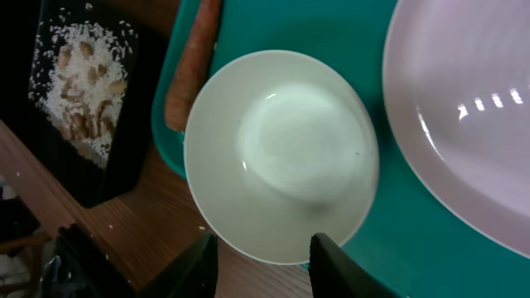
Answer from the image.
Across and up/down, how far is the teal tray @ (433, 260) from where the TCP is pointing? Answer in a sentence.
The horizontal and vertical correction to target the teal tray @ (433, 260) is 10.0 centimeters to the right and 5.4 centimeters down.
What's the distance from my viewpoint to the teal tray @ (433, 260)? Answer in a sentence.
The teal tray @ (433, 260) has a depth from the camera of 15.6 centimeters.
